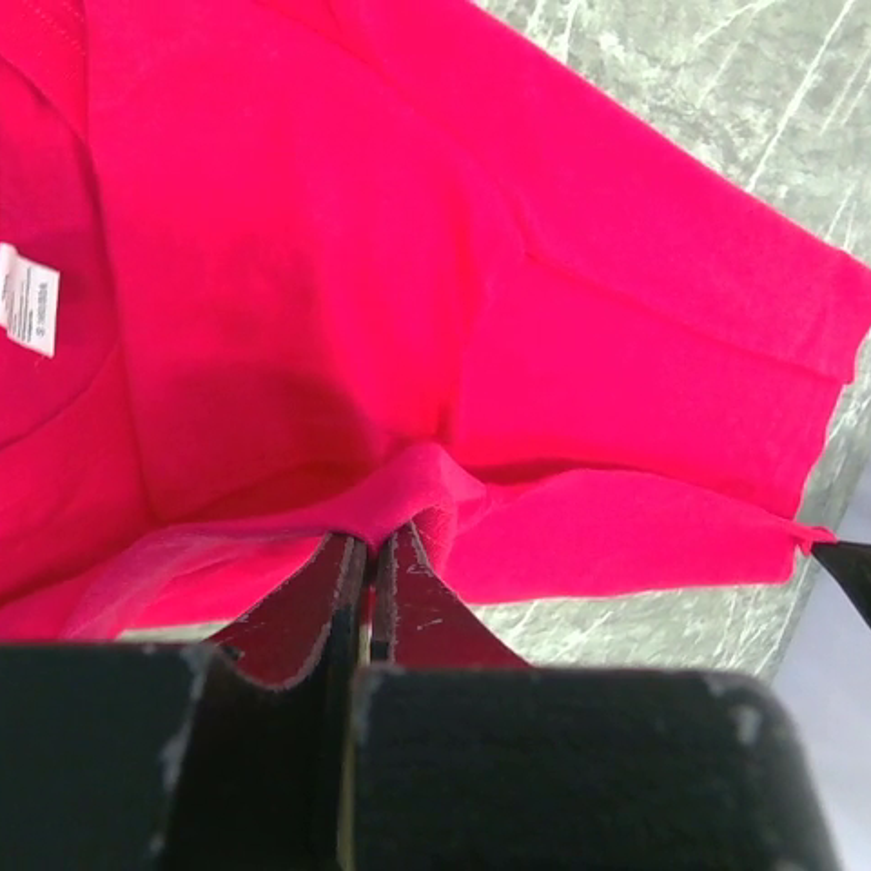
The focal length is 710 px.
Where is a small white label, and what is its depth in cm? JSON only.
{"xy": [22, 300], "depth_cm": 20.7}
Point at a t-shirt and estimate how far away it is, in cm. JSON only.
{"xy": [389, 280], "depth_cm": 29.9}
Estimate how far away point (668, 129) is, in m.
0.38
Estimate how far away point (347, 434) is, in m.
0.31
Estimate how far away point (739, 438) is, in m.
0.52
